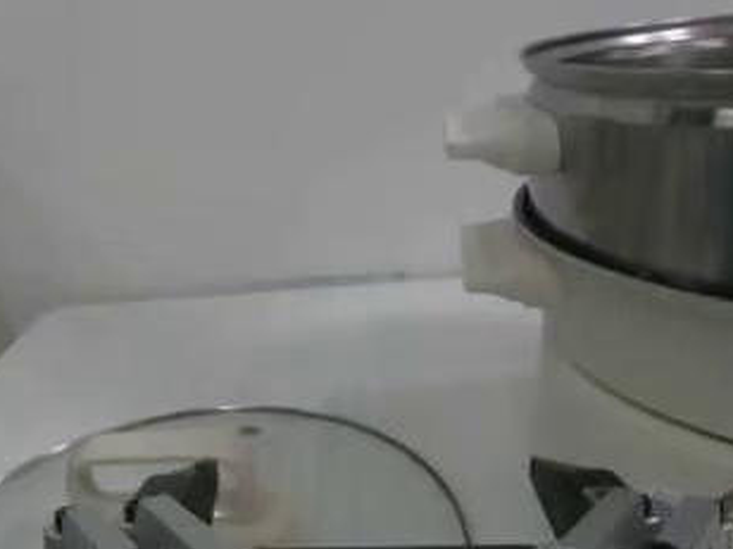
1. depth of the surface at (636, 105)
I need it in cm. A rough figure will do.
27 cm.
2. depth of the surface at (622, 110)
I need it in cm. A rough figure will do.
28 cm.
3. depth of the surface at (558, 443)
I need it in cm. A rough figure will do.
37 cm.
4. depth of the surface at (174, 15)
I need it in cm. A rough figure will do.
64 cm.
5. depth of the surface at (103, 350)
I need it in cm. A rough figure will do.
62 cm.
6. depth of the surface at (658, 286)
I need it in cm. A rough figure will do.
28 cm.
